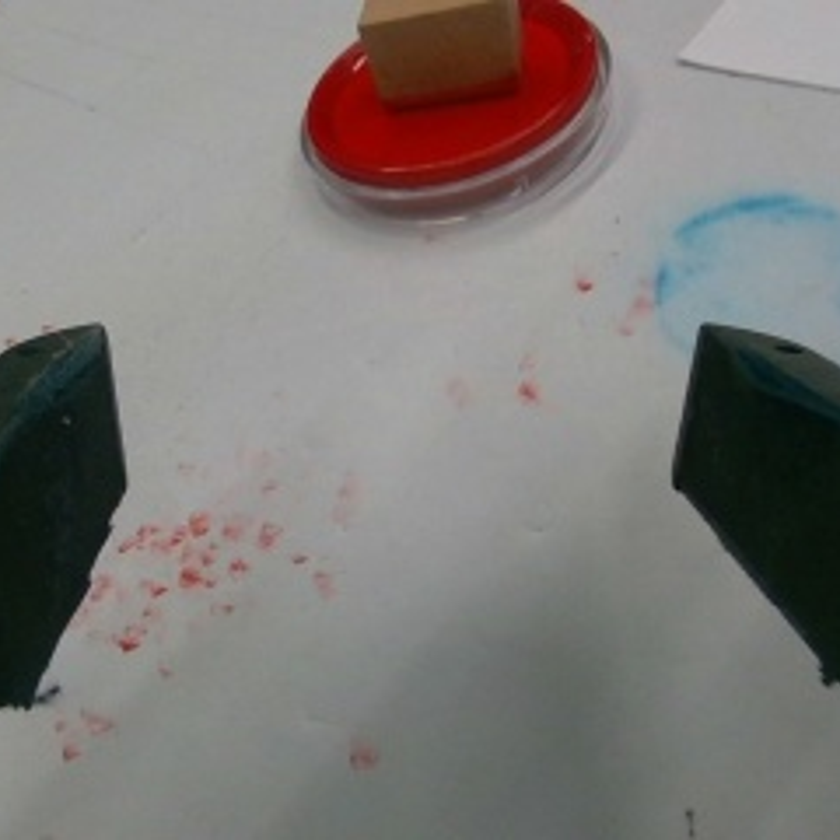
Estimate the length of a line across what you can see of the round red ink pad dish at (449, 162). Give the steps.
Actual span ≈ 7.6 cm
Opposite edges: (305, 157), (608, 82)
Span in pixels = sqrt((608 - 305)^2 + (157 - 82)^2) = 312 px
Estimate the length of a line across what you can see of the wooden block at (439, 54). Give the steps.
Actual span ≈ 3.5 cm
Opposite edges: (369, 54), (519, 54)
Span in pixels = 519 - 369 = 150 px
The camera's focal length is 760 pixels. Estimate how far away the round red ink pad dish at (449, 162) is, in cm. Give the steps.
Depth = focal length * actual span / span in pixels = 760 * 7.6 / 312 = 18.5 cm
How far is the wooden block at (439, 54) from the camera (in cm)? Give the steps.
Depth = focal length * actual span / span in pixels = 760 * 3.5 / 150 = 17.7 cm
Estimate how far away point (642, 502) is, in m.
0.132
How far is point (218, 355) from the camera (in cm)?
18.4
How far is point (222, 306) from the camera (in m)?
0.194
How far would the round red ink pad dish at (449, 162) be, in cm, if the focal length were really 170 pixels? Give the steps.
Depth = focal length * actual span / span in pixels = 170 * 7.6 / 312 = 4.1 cm
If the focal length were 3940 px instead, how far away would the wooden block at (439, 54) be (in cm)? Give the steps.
Depth = focal length * actual span / span in pixels = 3940 * 3.5 / 150 = 91.9 cm
